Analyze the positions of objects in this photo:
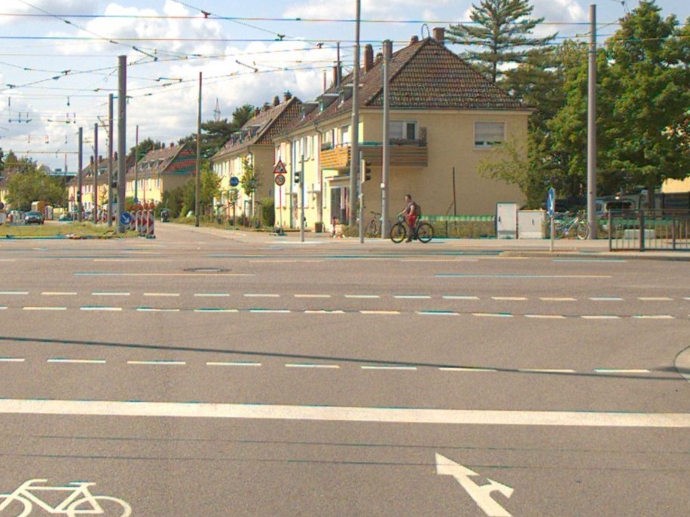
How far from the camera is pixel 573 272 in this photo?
851 inches

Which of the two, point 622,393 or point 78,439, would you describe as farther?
point 622,393

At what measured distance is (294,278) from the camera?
1960cm

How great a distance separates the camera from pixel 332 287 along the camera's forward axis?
18.2 metres

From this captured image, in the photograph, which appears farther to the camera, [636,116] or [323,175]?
[323,175]

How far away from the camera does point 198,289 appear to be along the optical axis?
17.8 m

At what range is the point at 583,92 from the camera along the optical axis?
53.7 m

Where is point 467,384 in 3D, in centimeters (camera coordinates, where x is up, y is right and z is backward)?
(-99, 100, -1028)

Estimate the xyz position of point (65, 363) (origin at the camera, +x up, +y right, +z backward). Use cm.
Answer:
(-88, -245, -1055)

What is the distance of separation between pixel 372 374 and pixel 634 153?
43558 mm

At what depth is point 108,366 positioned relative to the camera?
10.5 meters

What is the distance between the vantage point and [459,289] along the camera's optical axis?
18428 mm

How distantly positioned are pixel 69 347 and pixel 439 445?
4970mm

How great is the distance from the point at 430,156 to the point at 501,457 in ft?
187

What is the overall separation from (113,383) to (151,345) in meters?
2.27

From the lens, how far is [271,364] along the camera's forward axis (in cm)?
1102

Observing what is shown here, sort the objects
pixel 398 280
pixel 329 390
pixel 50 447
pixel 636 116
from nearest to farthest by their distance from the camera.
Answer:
pixel 50 447
pixel 329 390
pixel 398 280
pixel 636 116

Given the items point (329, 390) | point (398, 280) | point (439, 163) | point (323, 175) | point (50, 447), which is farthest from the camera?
point (323, 175)

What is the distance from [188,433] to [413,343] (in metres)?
5.09

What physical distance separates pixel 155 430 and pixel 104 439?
17.3 inches

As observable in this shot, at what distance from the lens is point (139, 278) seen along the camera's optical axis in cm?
1889

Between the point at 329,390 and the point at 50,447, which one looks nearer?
the point at 50,447

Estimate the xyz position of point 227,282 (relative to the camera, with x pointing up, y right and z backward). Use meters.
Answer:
(-0.36, -1.79, -18.54)
